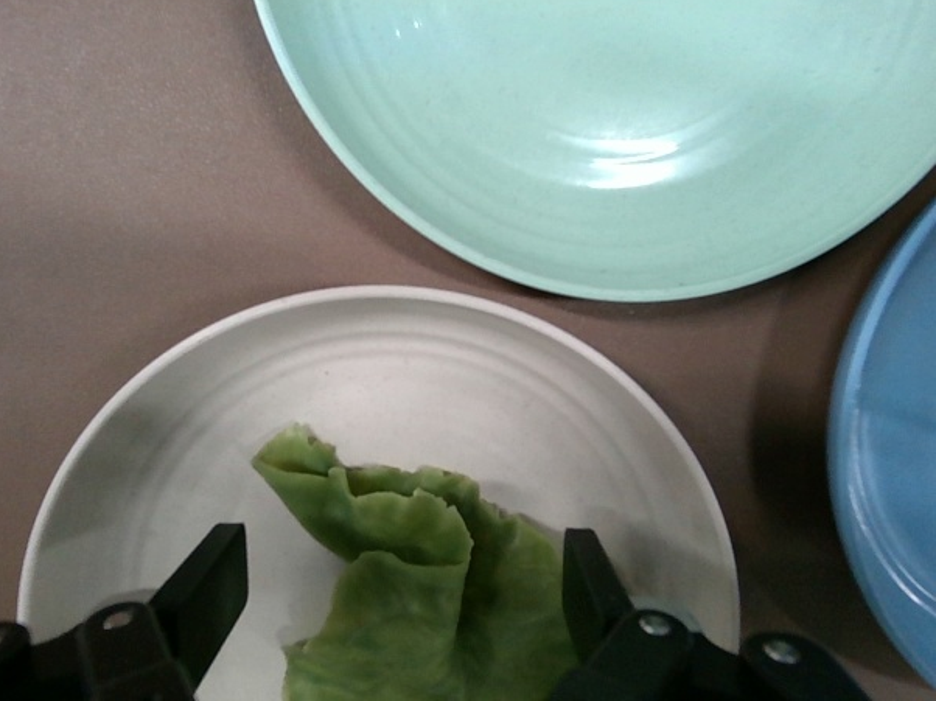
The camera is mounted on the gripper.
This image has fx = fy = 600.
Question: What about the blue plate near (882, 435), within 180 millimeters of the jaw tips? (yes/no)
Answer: yes

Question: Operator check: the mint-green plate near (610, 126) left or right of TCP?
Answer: right

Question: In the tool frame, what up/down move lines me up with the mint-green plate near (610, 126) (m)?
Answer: 0.119 up

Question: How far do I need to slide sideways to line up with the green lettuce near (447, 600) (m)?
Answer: 0.011 to the right

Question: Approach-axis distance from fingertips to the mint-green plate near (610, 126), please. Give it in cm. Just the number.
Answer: 1.1

